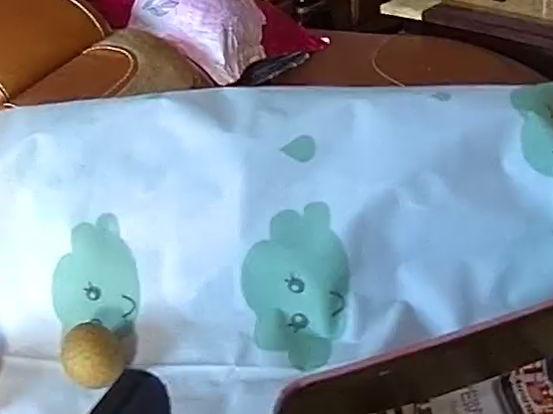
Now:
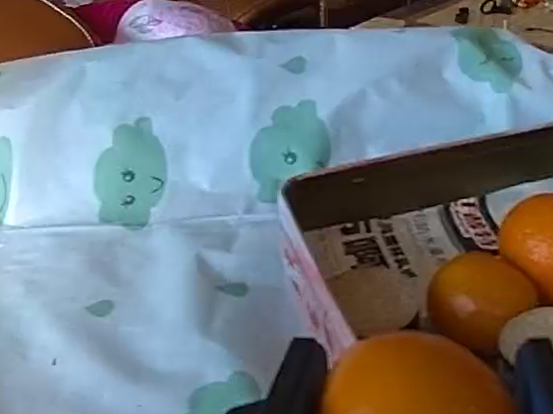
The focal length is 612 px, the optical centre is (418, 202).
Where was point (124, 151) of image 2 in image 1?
[85, 259]
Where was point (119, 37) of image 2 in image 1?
[131, 26]
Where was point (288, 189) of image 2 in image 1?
[283, 394]
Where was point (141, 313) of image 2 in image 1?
out of view
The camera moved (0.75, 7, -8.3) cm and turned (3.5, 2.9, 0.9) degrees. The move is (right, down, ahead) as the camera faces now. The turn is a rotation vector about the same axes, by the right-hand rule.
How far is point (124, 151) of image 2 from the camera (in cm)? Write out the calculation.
Same point in image 1: (85, 259)
Lens distortion: too large to triangulate
Depth ~ 31.1 cm
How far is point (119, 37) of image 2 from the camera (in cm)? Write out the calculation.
Same point in image 1: (131, 26)
Lens distortion: too large to triangulate
Depth ~ 124.0 cm
